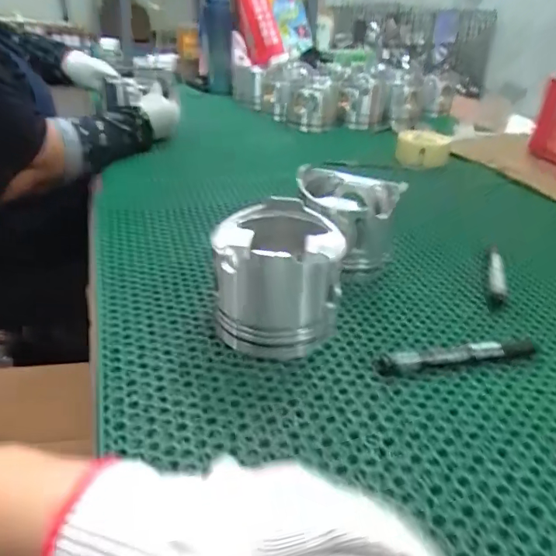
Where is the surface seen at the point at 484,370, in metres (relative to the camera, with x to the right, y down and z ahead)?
(0.172, 0.078, 0.392)

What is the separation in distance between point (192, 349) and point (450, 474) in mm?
217

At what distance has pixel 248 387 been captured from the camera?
1.188 feet

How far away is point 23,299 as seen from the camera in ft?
2.64

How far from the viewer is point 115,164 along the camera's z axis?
756 mm

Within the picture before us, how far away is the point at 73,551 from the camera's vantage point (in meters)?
0.18

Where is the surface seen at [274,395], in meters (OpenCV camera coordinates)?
(-0.003, 0.089, 0.356)

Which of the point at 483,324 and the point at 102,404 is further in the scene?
the point at 483,324

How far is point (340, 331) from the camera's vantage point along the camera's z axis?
42.3 cm

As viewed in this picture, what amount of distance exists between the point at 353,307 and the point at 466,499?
20.5 centimetres

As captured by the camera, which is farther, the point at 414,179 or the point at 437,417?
the point at 414,179

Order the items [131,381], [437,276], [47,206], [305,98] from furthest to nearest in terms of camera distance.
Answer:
[305,98], [47,206], [437,276], [131,381]

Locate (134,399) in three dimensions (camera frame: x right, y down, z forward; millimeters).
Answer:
(-106, 90, 347)

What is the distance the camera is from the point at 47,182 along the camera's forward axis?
2.238 ft

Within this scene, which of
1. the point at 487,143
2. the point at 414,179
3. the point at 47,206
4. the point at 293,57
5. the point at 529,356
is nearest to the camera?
the point at 529,356

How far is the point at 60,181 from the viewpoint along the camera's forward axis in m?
0.68

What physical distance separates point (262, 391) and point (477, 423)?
0.16m

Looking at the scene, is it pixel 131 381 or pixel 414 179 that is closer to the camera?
pixel 131 381

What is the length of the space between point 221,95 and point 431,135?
0.62 metres

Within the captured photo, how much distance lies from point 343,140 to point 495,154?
31.5 centimetres

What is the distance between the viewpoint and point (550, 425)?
0.34 metres

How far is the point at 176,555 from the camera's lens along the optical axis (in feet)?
0.55

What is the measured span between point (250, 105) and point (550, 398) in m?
0.99
